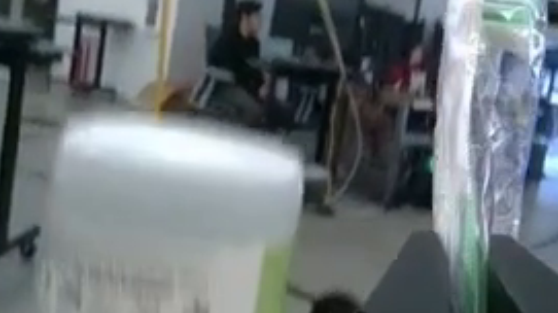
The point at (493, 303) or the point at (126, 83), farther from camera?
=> The point at (126, 83) is more distant.
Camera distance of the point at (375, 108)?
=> Depth: 484 cm.
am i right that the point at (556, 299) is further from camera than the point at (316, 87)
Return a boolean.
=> False
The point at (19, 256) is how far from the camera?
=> 308 cm, roughly.
